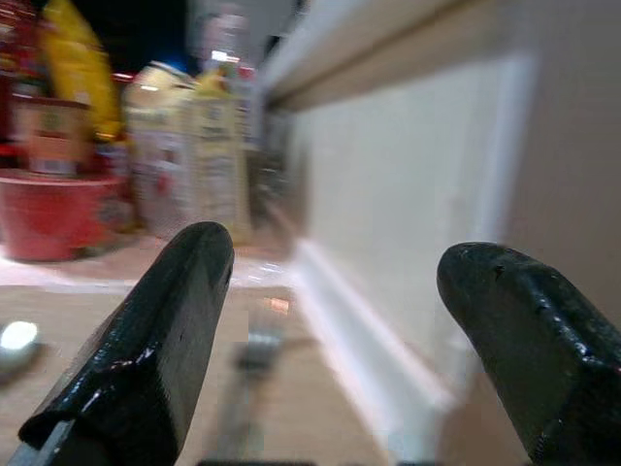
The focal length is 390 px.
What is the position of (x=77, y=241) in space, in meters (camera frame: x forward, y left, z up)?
(0.410, 0.246, -0.013)

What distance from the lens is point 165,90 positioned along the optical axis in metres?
0.502

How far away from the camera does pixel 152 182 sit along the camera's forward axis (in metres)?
0.499

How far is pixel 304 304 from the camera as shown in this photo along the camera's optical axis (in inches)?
13.33

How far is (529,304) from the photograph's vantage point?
7.0cm

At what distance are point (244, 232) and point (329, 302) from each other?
24.2 cm

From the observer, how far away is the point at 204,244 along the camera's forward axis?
0.088m

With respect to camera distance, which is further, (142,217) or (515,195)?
(142,217)

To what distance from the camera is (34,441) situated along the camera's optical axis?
5.2 centimetres

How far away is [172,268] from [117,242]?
1.532ft

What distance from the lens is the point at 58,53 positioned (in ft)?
1.631

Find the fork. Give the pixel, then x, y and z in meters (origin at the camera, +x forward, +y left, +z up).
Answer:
[249,362], at (0.242, 0.038, -0.083)

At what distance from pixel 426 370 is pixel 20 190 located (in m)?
0.398

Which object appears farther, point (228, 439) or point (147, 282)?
point (228, 439)

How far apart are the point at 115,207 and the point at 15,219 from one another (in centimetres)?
9.5

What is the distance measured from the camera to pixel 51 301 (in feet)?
1.030

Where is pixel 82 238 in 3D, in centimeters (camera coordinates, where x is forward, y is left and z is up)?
(41.5, 24.3, -1.0)

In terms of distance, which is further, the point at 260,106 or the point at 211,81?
the point at 260,106
